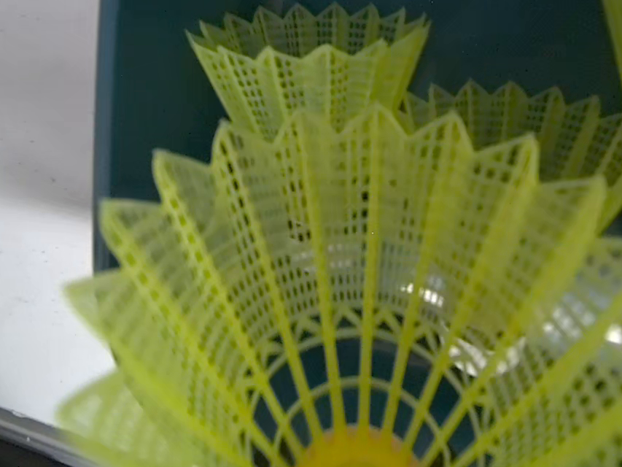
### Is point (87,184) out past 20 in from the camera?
no

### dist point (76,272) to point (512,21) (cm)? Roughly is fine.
20 cm

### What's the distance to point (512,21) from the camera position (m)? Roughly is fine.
0.14 m

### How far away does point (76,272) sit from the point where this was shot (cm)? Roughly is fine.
23 cm

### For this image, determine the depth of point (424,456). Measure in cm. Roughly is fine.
12 cm

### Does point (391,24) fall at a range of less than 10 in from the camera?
yes

